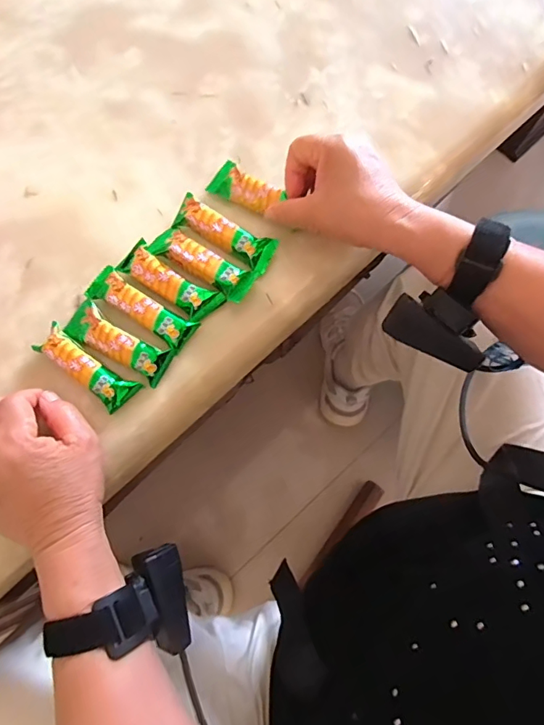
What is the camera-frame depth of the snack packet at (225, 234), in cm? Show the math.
Edge pixels: (179, 209), (271, 259)
True span across the line of sight ≈ 8.7 cm
Span in pixels = √((271 - 179)² + (259 - 209)²) = 105 px
Focal length ≈ 470 px
Depth = focal length × true span / span in pixels = 470 × 8.7 / 105 = 38.9 cm
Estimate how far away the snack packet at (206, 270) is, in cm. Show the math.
Edge pixels: (157, 237), (247, 292)
True span across the line of sight ≈ 8.6 cm
Span in pixels = √((247 - 157)² + (292 - 237)²) = 105 px
Depth = focal length × true span / span in pixels = 470 × 8.6 / 105 = 38.5 cm
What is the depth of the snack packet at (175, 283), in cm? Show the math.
Edge pixels: (129, 253), (213, 312)
True span across the line of sight ≈ 8.3 cm
Span in pixels = √((213 - 129)² + (312 - 253)²) = 103 px
Depth = focal length × true span / span in pixels = 470 × 8.3 / 103 = 37.9 cm
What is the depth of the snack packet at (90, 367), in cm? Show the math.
Edge pixels: (49, 333), (128, 400)
True span across the line of sight ≈ 8.0 cm
Span in pixels = √((128 - 49)² + (400 - 333)²) = 104 px
Depth = focal length × true span / span in pixels = 470 × 8.0 / 104 = 36.2 cm
